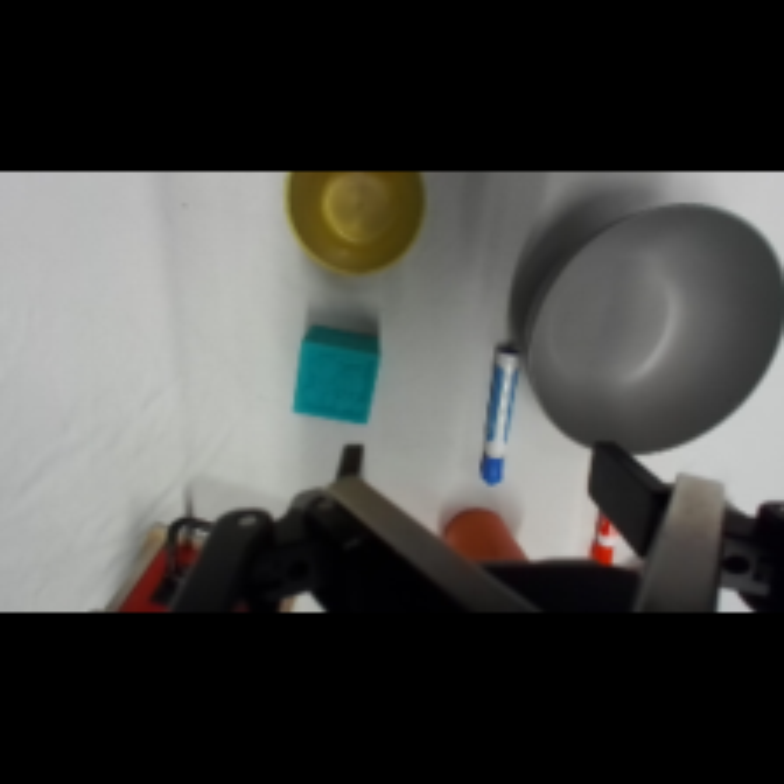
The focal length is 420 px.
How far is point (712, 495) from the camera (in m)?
0.098
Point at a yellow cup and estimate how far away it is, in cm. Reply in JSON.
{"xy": [348, 222], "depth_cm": 31.0}
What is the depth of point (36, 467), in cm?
37.2
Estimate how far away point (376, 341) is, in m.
0.330
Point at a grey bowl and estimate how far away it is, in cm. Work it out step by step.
Location: (666, 320)
Opposite edges: (581, 252), (736, 407)
Size in the image = sqrt((736 - 581)^2 + (407 - 252)^2) = 219 px
Real size ≈ 16.7 cm
Distance from the camera = focal length * real size / size in the image = 420 * 16.7 / 219 = 32.0 cm
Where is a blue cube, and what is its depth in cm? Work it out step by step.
Location: (337, 372)
Opposite edges: (302, 369), (374, 381)
Size in the image = sqrt((374 - 302)^2 + (381 - 369)^2) = 73 px
Real size ≈ 5.2 cm
Distance from the camera = focal length * real size / size in the image = 420 * 5.2 / 73 = 29.9 cm
